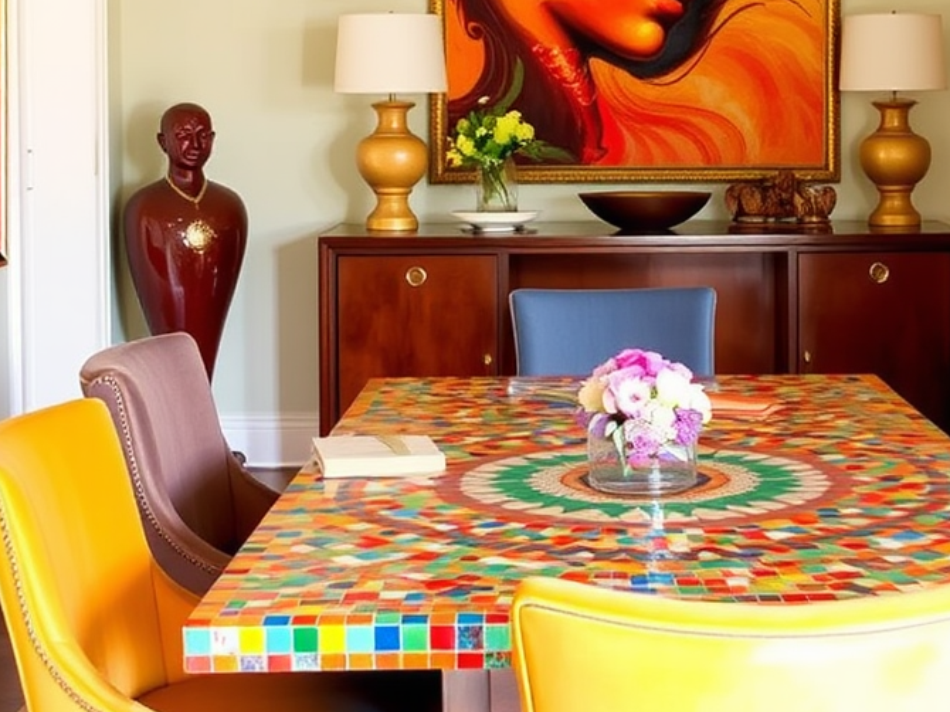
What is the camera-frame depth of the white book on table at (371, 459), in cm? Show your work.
Opposite edges: (314, 457), (445, 455)
Actual size across the line of sight ≈ 20.4 cm
Size in the image = √((445 - 314)² + (457 - 455)²) = 131 px
Focal length ≈ 1700 px
Depth = focal length · actual size / size in the image = 1700 · 20.4 / 131 = 264.7 cm
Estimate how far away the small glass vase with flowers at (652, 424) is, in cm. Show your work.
Opposite edges: (642, 350), (643, 497)
Actual size across the line of sight ≈ 21.6 cm
Size in the image = √((643 - 642)² + (497 - 350)²) = 147 px
Depth = focal length · actual size / size in the image = 1700 · 21.6 / 147 = 249.8 cm
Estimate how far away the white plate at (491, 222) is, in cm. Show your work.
Opposite edges: (457, 221), (535, 220)
Actual size across the line of sight ≈ 25.3 cm
Size in the image = √((535 - 457)² + (221 - 220)²) = 78 px
Depth = focal length · actual size / size in the image = 1700 · 25.3 / 78 = 551.4 cm
